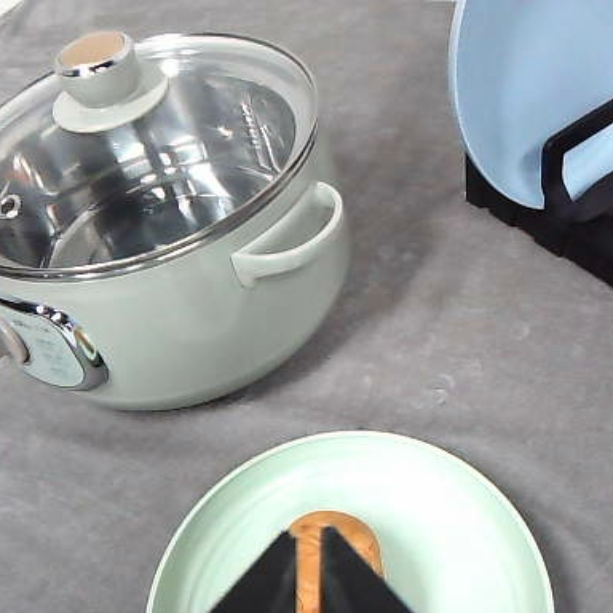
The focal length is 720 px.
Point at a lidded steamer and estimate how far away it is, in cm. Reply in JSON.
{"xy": [165, 254], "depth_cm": 38.0}
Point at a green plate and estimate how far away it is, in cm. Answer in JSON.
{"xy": [452, 525], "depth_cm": 38.6}
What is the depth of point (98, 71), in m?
0.404
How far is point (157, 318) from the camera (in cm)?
40.4
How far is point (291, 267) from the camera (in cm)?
39.6
